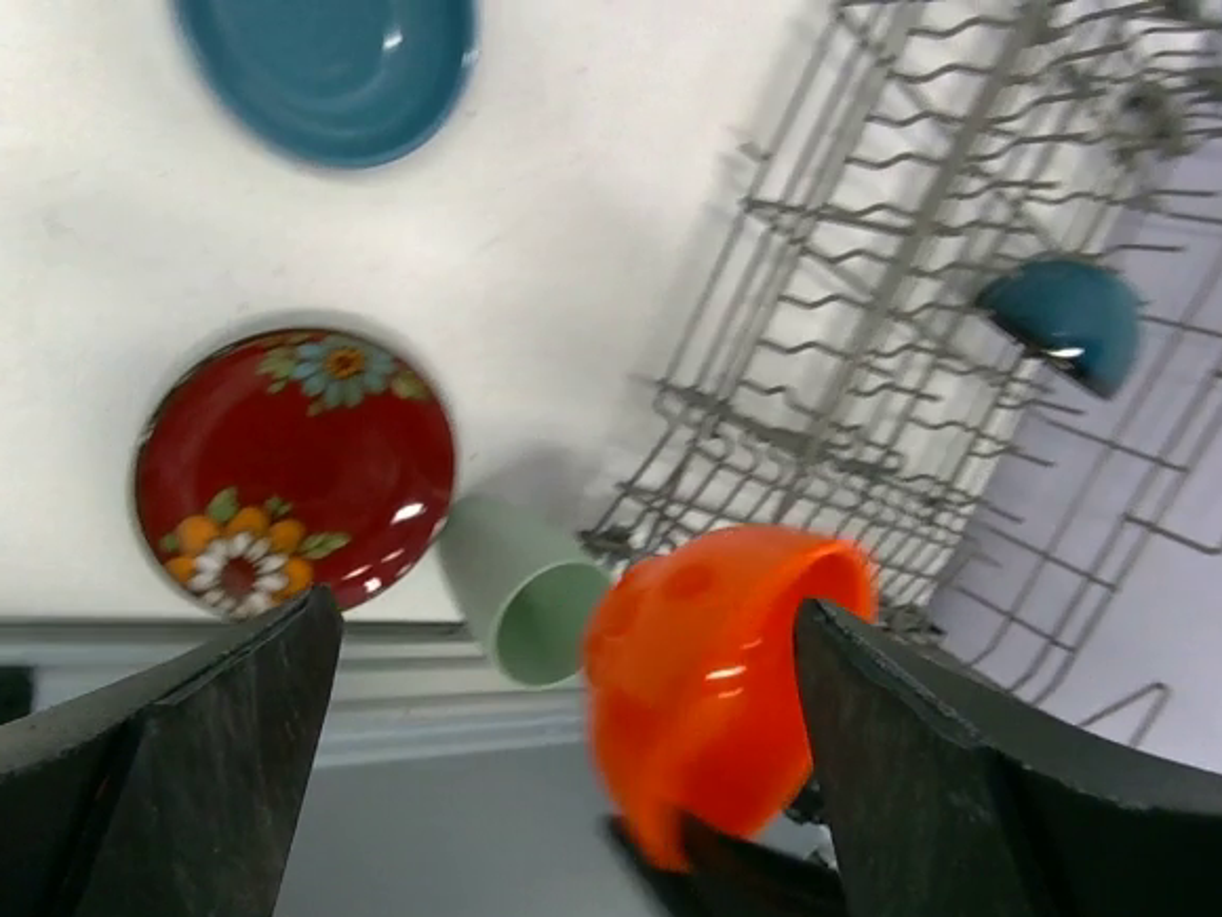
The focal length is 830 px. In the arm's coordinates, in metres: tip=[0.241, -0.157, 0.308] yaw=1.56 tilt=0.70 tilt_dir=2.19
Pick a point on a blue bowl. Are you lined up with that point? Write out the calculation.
Blue bowl: at (329, 64)
Spot straight below the gripper: (215, 289)
Error right in the image ≈ 0.061 m
Error up in the image ≈ 0.090 m
Image right, in the arm's axes = (cos(yaw), sin(yaw)) = (cos(1.56), sin(1.56)) = (0.011, 1.000)
Image up, in the arm's axes = (-sin(yaw), cos(yaw)) = (-1.000, 0.011)
Move = error right * image right + error up * image up = 0.061 * (0.011, 1.000) + 0.090 * (-1.000, 0.011) = (-0.089, 0.062) m
New position = tip + move = (0.241, -0.157) + (-0.089, 0.062) = (0.152, -0.095) m
Length of the move = sqrt((-0.089)^2 + 0.062^2) = 0.108 m
Lined up (within 0.02 m)? 0.108 >= 0.02, so no
